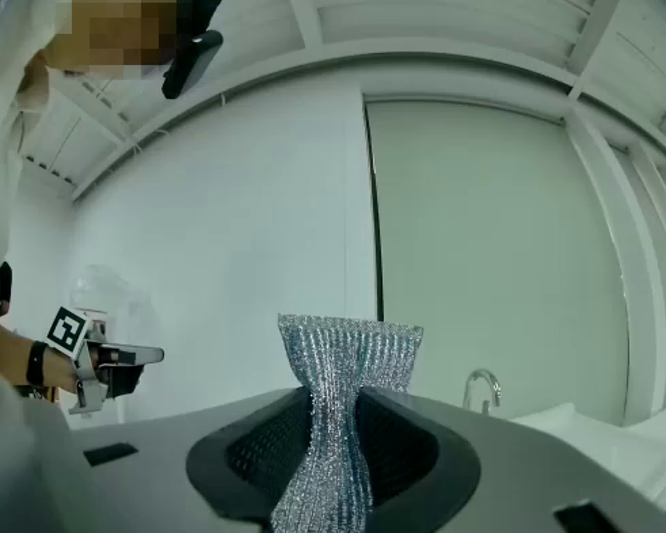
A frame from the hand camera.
- I want to know how far the surface at 309,132 is from the camera. Use centimetres.
- 90.8 centimetres
- So is the surface at 308,436 further from the camera than 20 centimetres, would you say?
- no
- Tell me the distance from the viewpoint to the surface at 217,335. Use centimetres.
- 70.1 centimetres
